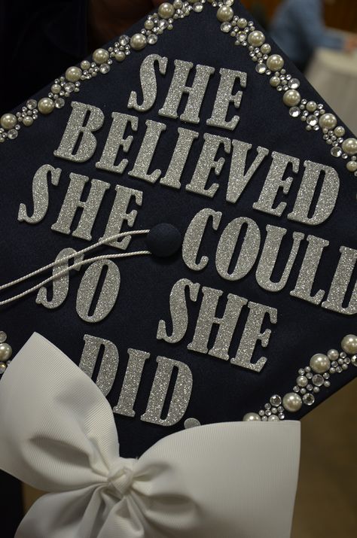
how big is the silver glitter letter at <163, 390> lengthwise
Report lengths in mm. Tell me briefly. The actual length of the silver glitter letter at <163, 390> is close to 43 mm.
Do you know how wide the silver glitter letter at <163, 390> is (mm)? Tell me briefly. The silver glitter letter at <163, 390> measures 25 mm across.
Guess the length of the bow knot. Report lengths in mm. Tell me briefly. The estimate for the length of the bow knot is 24 mm.
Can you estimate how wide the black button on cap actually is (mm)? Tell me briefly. The true width of the black button on cap is 23 mm.
